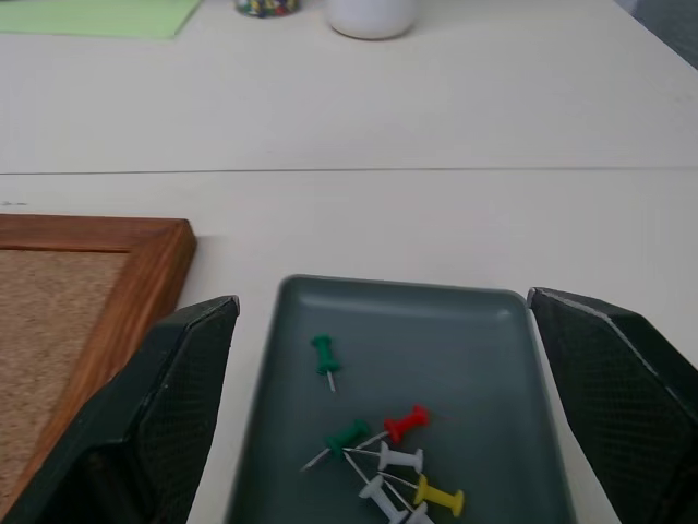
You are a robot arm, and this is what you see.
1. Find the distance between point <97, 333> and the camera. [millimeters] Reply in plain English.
The camera sees point <97, 333> at a depth of 152 millimeters.
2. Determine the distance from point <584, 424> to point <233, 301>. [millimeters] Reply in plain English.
The estimated distance from point <233, 301> to point <584, 424> is 74 millimeters.
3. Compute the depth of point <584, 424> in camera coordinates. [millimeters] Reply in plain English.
Along the camera's viewing axis, point <584, 424> is 78 millimeters out.
